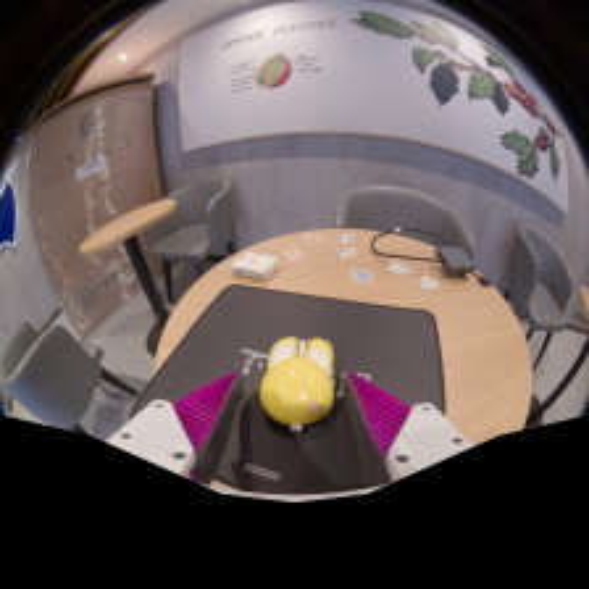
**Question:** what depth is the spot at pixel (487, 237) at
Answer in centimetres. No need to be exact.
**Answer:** 104 centimetres

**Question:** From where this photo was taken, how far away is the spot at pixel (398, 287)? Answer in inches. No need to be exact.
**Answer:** 13 inches

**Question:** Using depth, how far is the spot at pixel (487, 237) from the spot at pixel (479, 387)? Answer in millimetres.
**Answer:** 1424 millimetres

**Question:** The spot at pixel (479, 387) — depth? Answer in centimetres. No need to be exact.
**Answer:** 17 centimetres

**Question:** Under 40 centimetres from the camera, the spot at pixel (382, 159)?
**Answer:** nope

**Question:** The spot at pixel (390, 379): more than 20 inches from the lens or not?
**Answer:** nope

